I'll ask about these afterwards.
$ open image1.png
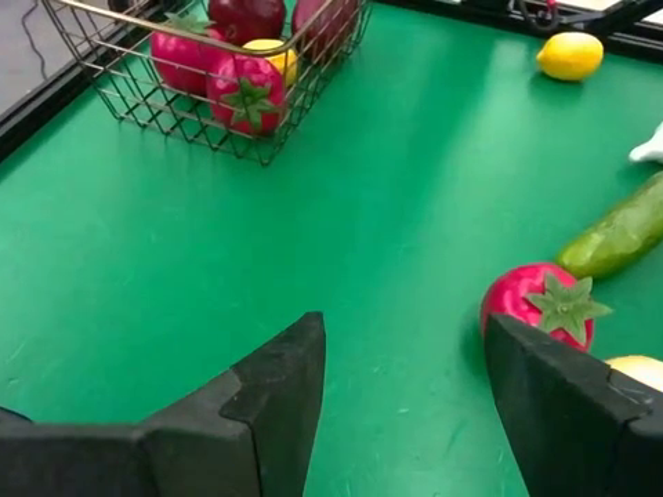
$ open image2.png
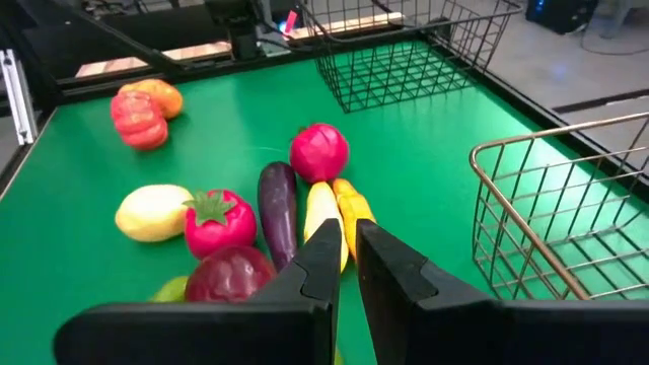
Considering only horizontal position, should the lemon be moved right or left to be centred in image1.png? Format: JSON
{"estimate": "left"}
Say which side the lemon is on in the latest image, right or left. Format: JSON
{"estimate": "left"}
